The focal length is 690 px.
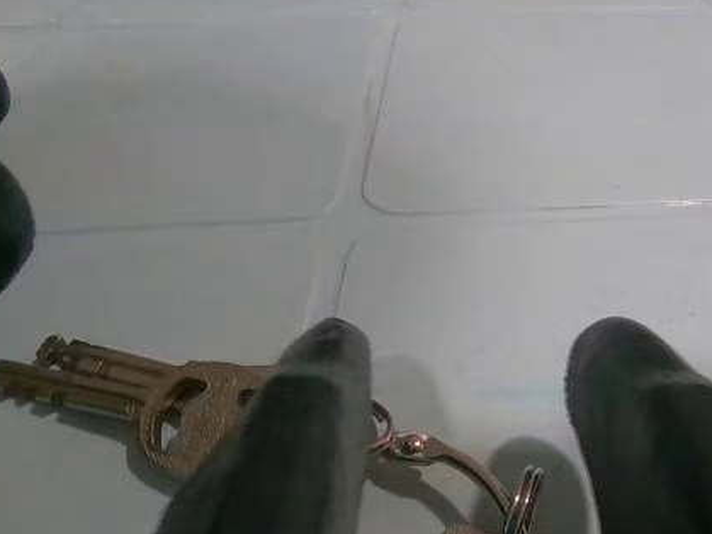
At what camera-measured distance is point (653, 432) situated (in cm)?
7.1

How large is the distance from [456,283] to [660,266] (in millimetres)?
44

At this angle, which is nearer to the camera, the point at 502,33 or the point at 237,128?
the point at 237,128

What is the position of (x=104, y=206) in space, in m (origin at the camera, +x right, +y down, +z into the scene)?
(-0.058, -0.014, 0.164)

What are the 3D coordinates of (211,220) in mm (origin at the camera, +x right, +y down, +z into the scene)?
(-32, -10, 159)

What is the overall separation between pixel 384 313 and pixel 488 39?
12.9 centimetres

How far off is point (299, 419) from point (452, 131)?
12.5cm

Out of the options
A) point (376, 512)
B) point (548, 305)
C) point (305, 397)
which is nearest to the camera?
point (305, 397)

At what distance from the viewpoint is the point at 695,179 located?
163mm

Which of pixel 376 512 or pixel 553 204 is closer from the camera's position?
pixel 376 512

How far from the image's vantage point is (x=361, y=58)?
0.22m

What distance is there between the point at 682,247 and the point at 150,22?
0.614 feet

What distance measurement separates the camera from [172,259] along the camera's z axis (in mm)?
149

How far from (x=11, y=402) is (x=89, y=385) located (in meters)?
0.01

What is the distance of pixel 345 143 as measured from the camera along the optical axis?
181 millimetres

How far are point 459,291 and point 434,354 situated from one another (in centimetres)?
1.7

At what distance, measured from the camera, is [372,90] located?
20.1 cm

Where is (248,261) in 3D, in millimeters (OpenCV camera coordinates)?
(-22, -1, 148)

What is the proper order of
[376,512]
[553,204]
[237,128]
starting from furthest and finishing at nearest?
1. [237,128]
2. [553,204]
3. [376,512]

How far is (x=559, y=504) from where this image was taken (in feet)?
0.34

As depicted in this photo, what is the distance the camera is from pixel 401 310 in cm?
13.5

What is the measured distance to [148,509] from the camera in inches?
4.23

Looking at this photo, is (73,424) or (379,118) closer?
(73,424)
